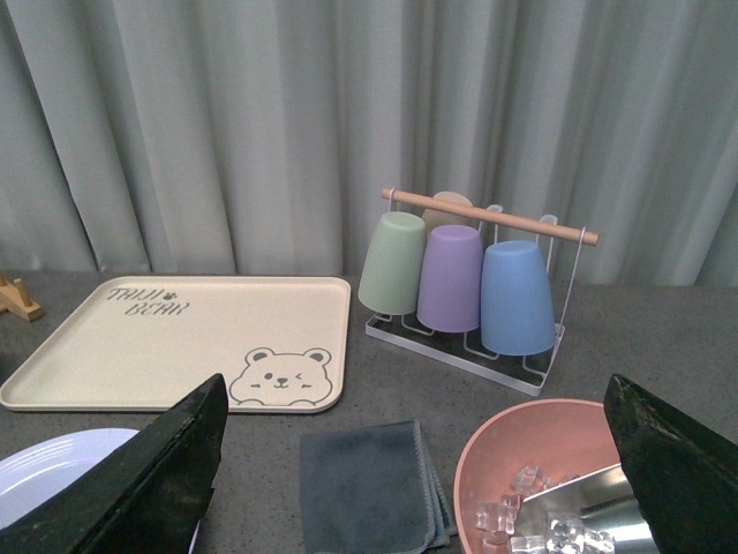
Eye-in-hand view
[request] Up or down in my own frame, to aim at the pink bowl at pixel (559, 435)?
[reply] down
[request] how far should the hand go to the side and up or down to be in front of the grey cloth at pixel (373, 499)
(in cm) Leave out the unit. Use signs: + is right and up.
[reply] (-0.6, -28.9)
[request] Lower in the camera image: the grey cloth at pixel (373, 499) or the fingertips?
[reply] the grey cloth at pixel (373, 499)
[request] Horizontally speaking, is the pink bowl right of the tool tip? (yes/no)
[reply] yes
